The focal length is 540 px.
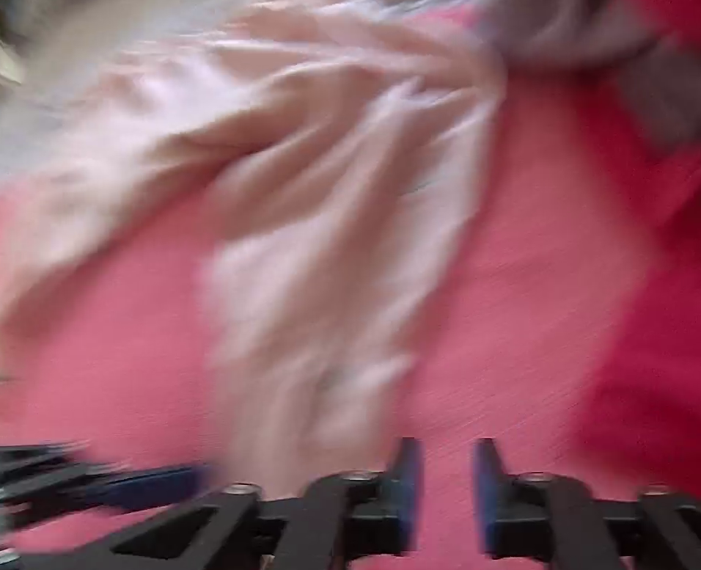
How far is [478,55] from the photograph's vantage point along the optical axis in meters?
0.29

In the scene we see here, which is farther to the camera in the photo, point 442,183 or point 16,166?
point 16,166

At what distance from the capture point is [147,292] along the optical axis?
0.32 metres

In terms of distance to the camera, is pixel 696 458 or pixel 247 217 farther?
pixel 247 217

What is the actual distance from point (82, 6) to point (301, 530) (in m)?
1.12

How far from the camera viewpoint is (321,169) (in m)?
0.28

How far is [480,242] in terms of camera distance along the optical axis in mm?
243

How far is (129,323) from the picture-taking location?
0.31 metres

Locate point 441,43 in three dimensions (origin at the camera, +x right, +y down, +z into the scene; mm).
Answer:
(50, -147, 307)

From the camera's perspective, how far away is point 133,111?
0.46 meters

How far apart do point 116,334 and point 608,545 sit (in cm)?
30.7

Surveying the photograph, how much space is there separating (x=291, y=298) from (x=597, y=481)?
5.84 inches

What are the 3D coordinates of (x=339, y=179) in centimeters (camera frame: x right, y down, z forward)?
(-0.6, -5.3, 27.6)

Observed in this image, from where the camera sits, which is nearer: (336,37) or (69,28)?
(336,37)

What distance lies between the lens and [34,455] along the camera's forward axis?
21.6cm

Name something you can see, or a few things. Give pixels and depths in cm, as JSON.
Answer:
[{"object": "pink towel", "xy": [512, 287], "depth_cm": 22.3}]

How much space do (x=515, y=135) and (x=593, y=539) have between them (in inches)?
9.41

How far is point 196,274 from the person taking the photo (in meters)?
0.31
